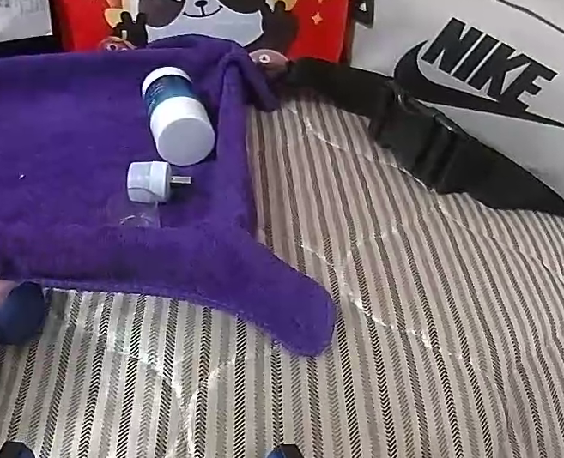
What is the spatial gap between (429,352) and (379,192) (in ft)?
0.393

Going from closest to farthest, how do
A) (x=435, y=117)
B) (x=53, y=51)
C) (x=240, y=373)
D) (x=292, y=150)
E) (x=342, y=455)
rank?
1. (x=342, y=455)
2. (x=240, y=373)
3. (x=435, y=117)
4. (x=292, y=150)
5. (x=53, y=51)

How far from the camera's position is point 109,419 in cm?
19.7

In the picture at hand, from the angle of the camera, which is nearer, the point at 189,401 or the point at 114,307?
the point at 189,401

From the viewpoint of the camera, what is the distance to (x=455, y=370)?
236 millimetres

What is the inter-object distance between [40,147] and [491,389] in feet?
1.006

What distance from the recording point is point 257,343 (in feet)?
0.767

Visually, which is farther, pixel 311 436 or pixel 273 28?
pixel 273 28

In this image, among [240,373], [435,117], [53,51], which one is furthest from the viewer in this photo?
[53,51]

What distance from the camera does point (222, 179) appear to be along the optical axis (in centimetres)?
26.9

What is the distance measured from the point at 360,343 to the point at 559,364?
115 mm

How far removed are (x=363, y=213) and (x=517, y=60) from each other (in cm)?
15.3

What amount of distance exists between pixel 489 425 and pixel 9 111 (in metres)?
0.379

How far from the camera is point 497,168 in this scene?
327 millimetres

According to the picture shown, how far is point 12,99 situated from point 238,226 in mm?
253

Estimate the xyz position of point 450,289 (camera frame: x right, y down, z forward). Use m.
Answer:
(0.092, 0.029, 0.275)

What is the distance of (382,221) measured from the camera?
309 millimetres

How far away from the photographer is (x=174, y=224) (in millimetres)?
281

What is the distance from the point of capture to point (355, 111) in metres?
0.402

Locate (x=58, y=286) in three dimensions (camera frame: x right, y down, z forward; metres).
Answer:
(-0.109, 0.027, 0.241)

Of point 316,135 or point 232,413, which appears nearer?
point 232,413

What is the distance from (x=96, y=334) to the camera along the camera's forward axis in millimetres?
227

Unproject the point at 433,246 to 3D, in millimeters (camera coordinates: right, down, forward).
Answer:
(88, 8, 298)
